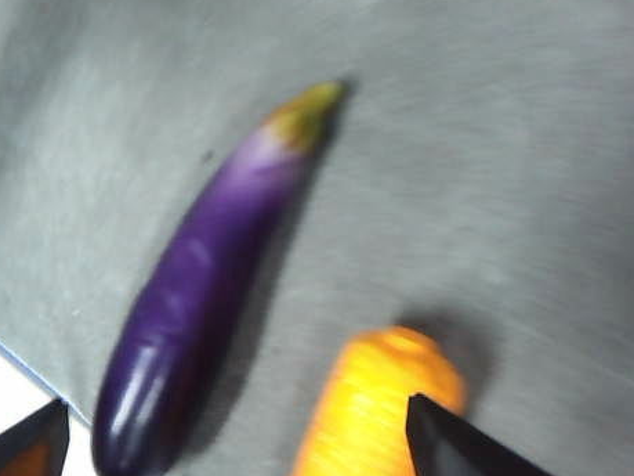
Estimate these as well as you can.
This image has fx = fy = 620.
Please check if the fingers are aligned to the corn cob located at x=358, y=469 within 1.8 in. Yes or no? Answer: no
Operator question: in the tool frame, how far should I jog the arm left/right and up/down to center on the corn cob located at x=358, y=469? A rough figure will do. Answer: right by 4 cm, then down by 7 cm
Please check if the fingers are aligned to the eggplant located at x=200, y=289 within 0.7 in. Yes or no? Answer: no
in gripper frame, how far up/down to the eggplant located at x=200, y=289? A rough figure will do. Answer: down by 3 cm
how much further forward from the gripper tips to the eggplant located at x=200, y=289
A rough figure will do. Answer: roughly 13 cm
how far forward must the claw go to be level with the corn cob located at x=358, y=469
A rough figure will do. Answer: roughly 7 cm
